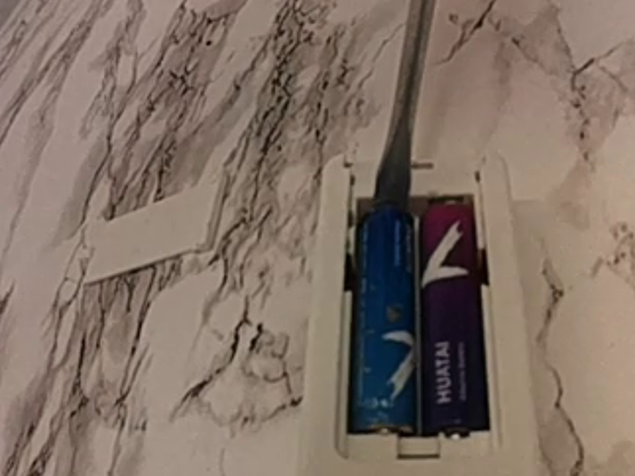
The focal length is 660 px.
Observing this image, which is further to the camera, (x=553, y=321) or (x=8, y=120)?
(x=8, y=120)

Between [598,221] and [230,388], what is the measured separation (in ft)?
0.30

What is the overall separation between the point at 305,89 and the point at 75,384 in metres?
0.12

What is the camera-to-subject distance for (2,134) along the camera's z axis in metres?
0.37

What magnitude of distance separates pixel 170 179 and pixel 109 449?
9.1cm

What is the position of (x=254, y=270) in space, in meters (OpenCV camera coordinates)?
(-0.016, 0.008, 0.171)

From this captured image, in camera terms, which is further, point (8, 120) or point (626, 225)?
point (8, 120)

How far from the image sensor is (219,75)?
0.24 metres

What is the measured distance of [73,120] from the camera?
30.4 centimetres

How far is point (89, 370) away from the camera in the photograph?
0.19 metres

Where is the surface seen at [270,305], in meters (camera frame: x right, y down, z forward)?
(-0.012, 0.016, 0.161)

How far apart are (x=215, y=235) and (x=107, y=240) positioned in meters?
0.06

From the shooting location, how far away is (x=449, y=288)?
0.11 meters

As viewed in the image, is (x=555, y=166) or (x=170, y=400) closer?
(x=555, y=166)

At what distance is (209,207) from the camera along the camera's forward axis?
0.640 ft

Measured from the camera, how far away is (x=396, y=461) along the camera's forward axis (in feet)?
0.30

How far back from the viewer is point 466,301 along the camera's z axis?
4.11 inches

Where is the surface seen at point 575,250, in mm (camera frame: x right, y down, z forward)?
(49, 2, 121)

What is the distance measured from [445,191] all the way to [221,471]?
80 mm

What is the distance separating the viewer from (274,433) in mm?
141

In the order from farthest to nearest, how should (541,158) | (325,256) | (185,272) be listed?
(185,272), (541,158), (325,256)

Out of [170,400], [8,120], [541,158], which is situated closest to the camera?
[541,158]

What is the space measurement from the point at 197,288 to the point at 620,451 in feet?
0.39
